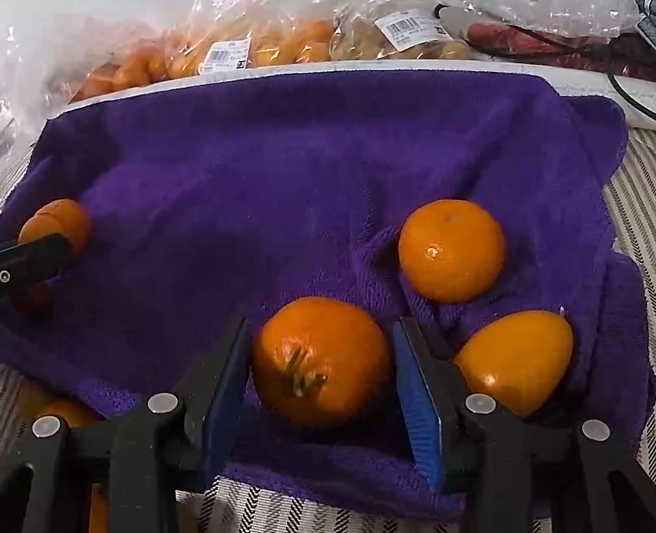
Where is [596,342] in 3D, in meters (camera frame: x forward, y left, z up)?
(0.103, -0.084, -0.026)

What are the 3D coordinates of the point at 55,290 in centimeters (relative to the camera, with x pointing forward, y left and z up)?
(19.0, 15.6, -1.8)

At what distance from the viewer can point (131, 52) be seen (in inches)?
13.60

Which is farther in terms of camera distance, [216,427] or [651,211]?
[651,211]

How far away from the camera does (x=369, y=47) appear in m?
0.256

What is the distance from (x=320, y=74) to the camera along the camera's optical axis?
0.728 ft

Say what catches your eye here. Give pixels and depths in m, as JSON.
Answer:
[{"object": "stemmed orange", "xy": [321, 359], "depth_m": 0.101}]

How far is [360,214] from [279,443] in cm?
11.6

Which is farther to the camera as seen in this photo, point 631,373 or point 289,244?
point 289,244

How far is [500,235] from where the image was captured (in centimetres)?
13.4

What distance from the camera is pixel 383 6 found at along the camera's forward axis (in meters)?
0.261

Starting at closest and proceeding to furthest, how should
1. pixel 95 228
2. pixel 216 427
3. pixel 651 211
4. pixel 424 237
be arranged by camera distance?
pixel 216 427 < pixel 424 237 < pixel 651 211 < pixel 95 228

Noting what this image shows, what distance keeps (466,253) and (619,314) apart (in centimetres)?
5.7

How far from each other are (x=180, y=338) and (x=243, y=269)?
0.042m

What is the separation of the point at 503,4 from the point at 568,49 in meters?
0.057

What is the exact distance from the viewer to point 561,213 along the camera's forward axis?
14.0 centimetres

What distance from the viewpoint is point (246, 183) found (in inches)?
8.54

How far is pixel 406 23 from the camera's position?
250 mm
